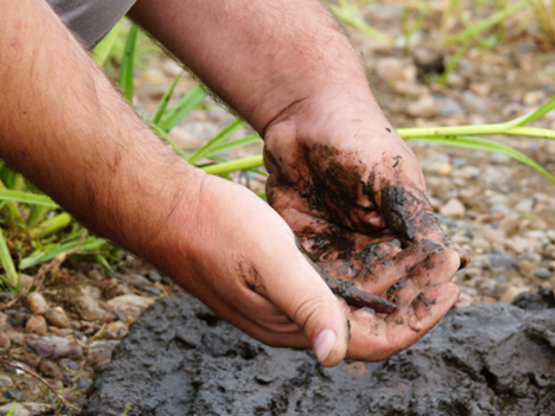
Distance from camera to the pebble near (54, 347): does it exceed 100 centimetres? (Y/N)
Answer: N
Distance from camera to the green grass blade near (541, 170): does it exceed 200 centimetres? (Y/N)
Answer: N
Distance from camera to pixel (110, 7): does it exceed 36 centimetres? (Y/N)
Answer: Y
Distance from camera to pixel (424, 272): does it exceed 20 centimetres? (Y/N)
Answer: Y
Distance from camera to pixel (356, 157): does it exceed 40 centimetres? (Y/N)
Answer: Y
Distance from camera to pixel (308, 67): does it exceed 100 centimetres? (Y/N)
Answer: N
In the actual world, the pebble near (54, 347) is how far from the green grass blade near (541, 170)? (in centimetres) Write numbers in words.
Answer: Thirty-two centimetres
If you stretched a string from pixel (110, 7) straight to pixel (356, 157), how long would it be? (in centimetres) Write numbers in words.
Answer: Sixteen centimetres
